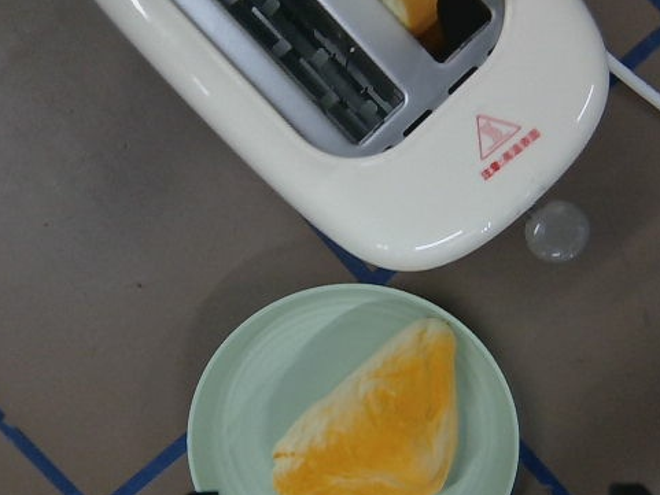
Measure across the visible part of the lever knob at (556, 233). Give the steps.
Actual span ~ 3.8 cm
Opposite edges: (535, 255), (581, 209)
Span in the image = sqrt((581 - 535)**2 + (255 - 209)**2) = 65 px
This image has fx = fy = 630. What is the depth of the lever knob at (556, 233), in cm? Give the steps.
Distance from the camera = focal length * actual span / span in the image = 630 * 3.8 / 65 = 36.8 cm
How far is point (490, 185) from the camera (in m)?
0.229
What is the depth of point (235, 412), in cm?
39.4
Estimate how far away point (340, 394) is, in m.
0.366
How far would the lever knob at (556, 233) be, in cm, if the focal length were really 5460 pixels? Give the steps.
Distance from the camera = focal length * actual span / span in the image = 5460 * 3.8 / 65 = 319.2 cm
